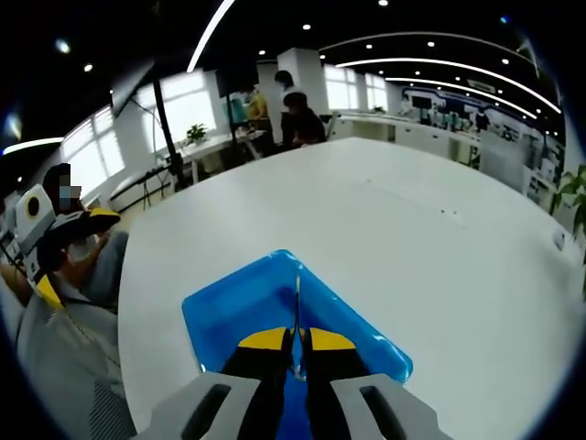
Q: Is the surface at (362, 212) more distant from the camera than 0.2 metres?
A: yep
Q: Estimate the true distance between the surface at (281, 162) and the surface at (183, 177). Answer in meters.
A: 0.521
Q: depth of the surface at (280, 317)
Answer in meters.
A: 0.191
Q: Measure how far the surface at (157, 132) and the surface at (243, 206) are from each other. Answer in meters.
A: 3.990
Q: Is the surface at (426, 246) farther from the camera than the surface at (243, 206), or is it the other way around?
A: surface at (243, 206)
Q: distance from camera to the surface at (281, 162) in meters?
A: 0.671
Q: From this vantage point, how far off is the surface at (183, 177) in meters?
A: 0.810
Q: dist the surface at (362, 212) to the surface at (426, 246) in meters?
A: 0.135
